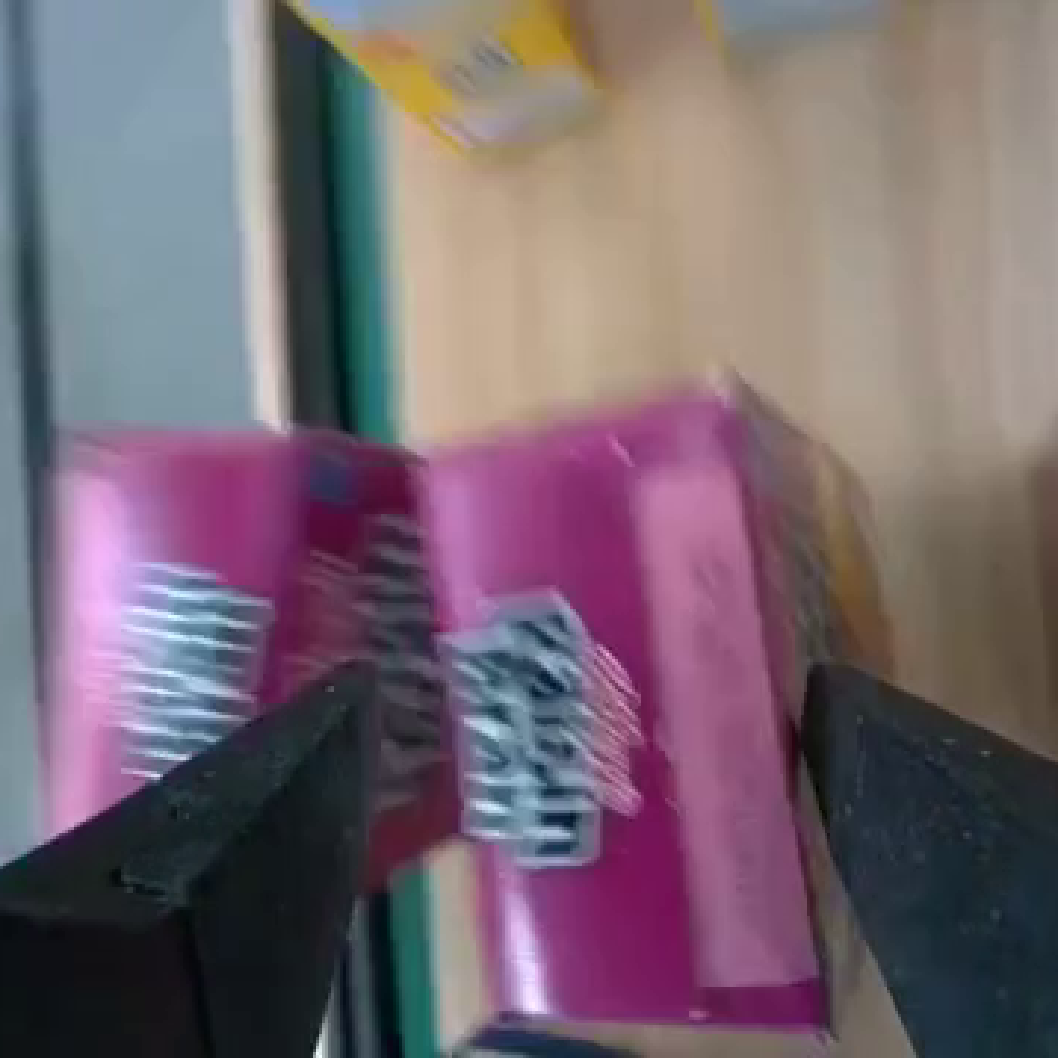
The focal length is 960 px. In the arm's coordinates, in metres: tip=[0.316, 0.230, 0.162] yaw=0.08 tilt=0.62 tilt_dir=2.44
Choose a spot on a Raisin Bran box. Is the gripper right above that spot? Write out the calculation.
Raisin Bran box: at (648, 536)
Going straight down, the gripper lands at: (596, 701)
Offset right in the image ≈ 0.007 m
Offset up in the image ≈ 0.018 m
Image right, in the arm's axes = (cos(yaw), sin(yaw)) = (cos(0.08), sin(0.08)) = (0.997, 0.080)
Image up, in the arm's axes = (-sin(yaw), cos(yaw)) = (-0.080, 0.997)
Move = offset right × image right + offset up × image up = 0.007 × (0.997, 0.080) + 0.018 × (-0.080, 0.997) = (0.006, 0.019) m
New position = tip + move = (0.316, 0.230) + (0.006, 0.019) = (0.322, 0.249) m
Distance to move = √(0.006² + 0.019²) = 0.01992 m
Lined up (within 0.02 m)? 0.01992 < 0.02, so yes
